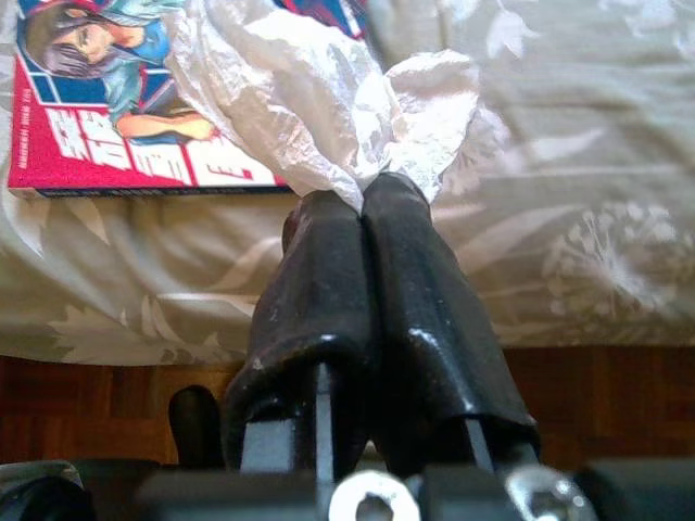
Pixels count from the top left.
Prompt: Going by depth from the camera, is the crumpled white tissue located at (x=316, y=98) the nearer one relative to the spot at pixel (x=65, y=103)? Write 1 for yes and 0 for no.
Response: 1

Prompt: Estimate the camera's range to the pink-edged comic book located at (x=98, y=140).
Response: 23.4 cm

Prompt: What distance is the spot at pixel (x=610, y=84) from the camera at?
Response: 23.5 cm

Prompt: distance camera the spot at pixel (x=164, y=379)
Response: 72.8 cm

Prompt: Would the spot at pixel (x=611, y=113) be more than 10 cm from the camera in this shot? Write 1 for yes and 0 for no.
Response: 1

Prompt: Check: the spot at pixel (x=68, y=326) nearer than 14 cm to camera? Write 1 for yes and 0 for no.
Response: 0

